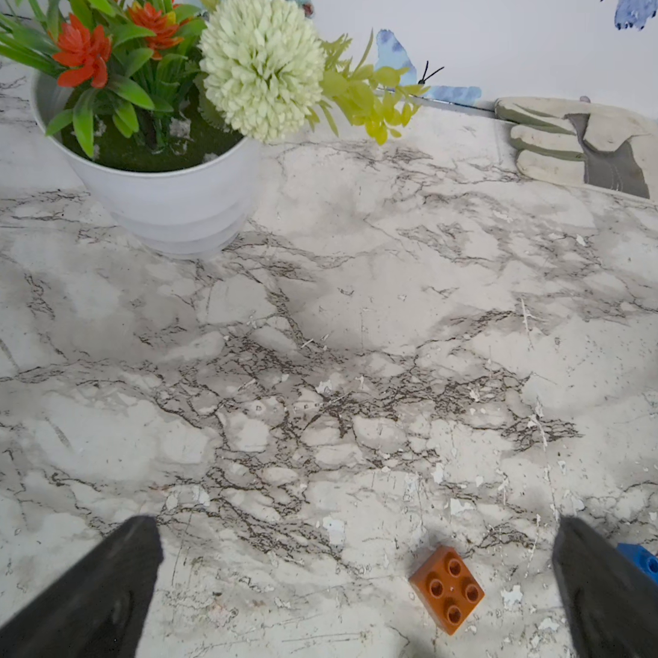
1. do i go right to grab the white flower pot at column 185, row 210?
No
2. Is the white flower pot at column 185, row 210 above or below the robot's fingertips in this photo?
Above
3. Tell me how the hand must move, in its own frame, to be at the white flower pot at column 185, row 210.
Left 10.1 cm, up 2.4 cm, forward 18.4 cm
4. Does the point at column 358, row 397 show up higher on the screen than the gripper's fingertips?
Yes
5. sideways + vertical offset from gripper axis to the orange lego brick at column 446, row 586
Right 5.9 cm, down 16.6 cm
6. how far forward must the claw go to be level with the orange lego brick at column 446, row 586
Around 8.4 cm
